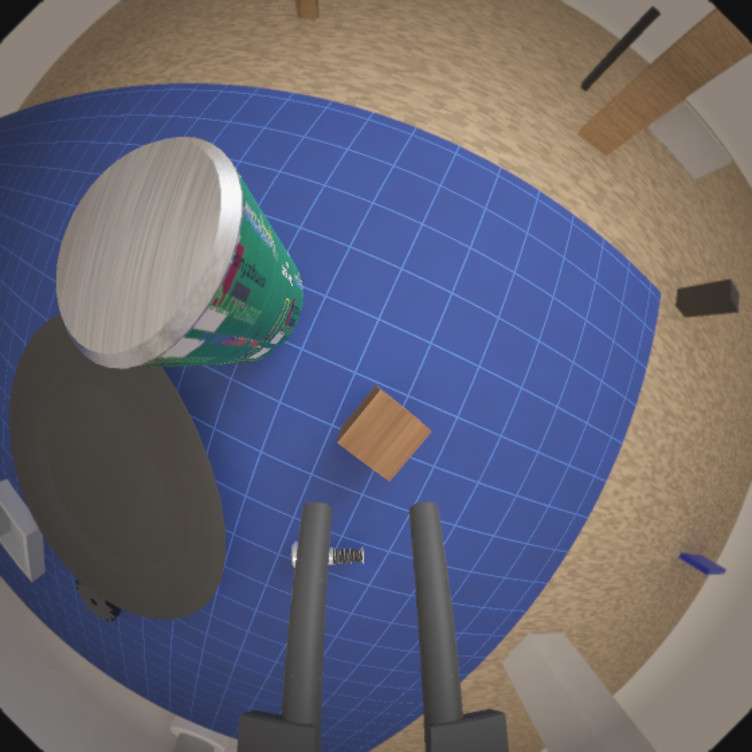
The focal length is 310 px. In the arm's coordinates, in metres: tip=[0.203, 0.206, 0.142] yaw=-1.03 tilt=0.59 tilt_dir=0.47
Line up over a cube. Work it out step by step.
Cube: at (382, 434)
Going straight down, the gripper lands at: (365, 457)
Offset right in the picture: about 0.006 m
Offset up in the picture: about 0.022 m
Picture right, in the arm's axes = (cos(yaw), sin(yaw)) = (cos(-1.03), sin(-1.03)) = (0.515, -0.857)
Picture up, in the arm's axes = (-sin(yaw), cos(yaw)) = (0.857, 0.515)
Move = offset right * picture right + offset up * picture up = 0.006 * (0.515, -0.857) + 0.022 * (0.857, 0.515) = (0.022, 0.006) m
New position = tip + move = (0.203, 0.206) + (0.022, 0.006) = (0.225, 0.212) m
Distance to move = sqrt(0.022^2 + 0.006^2) = 0.023 m
Lined up to begin with (within 0.02 m)? 0.023 >= 0.02, so no
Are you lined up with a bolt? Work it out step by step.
Bolt: at (336, 555)
Going straight down, the gripper lands at: (365, 457)
Offset right in the picture: about -0.019 m
Offset up in the picture: about -0.061 m
Picture right, in the arm's axes = (cos(yaw), sin(yaw)) = (cos(-1.03), sin(-1.03)) = (0.515, -0.857)
Picture up, in the arm's axes = (-sin(yaw), cos(yaw)) = (0.857, 0.515)
Move = offset right * picture right + offset up * picture up = -0.019 * (0.515, -0.857) + (-0.061) * (0.857, 0.515) = (-0.062, -0.015) m
New position = tip + move = (0.203, 0.206) + (-0.062, -0.015) = (0.141, 0.191) m
Distance to move = sqrt((-0.062)^2 + (-0.015)^2) = 0.064 m
Lined up (within 0.02 m)? 0.064 >= 0.02, so no
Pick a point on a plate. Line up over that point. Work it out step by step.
Plate: at (116, 478)
Going straight down, the gripper lands at: (365, 457)
Offset right in the picture: about -0.186 m
Offset up in the picture: about -0.027 m
Picture right, in the arm's axes = (cos(yaw), sin(yaw)) = (cos(-1.03), sin(-1.03)) = (0.515, -0.857)
Picture up, in the arm's axes = (-sin(yaw), cos(yaw)) = (0.857, 0.515)
Move = offset right * picture right + offset up * picture up = -0.186 * (0.515, -0.857) + (-0.027) * (0.857, 0.515) = (-0.119, 0.145) m
New position = tip + move = (0.203, 0.206) + (-0.119, 0.145) = (0.084, 0.351) m
Distance to move = sqrt((-0.119)^2 + 0.145^2) = 0.188 m
Lined up to begin with (within 0.02 m)? 0.188 >= 0.02, so no
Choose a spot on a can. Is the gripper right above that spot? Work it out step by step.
Can: at (175, 265)
Going straight down, the gripper lands at: (365, 457)
Offset right in the picture: about -0.051 m
Offset up in the picture: about 0.081 m
Picture right, in the arm's axes = (cos(yaw), sin(yaw)) = (cos(-1.03), sin(-1.03)) = (0.515, -0.857)
Picture up, in the arm's axes = (-sin(yaw), cos(yaw)) = (0.857, 0.515)
Move = offset right * picture right + offset up * picture up = -0.051 * (0.515, -0.857) + 0.081 * (0.857, 0.515) = (0.043, 0.085) m
New position = tip + move = (0.203, 0.206) + (0.043, 0.085) = (0.246, 0.291) m
Distance to move = sqrt(0.043^2 + 0.085^2) = 0.095 m
Lined up (within 0.02 m)? 0.095 >= 0.02, so no
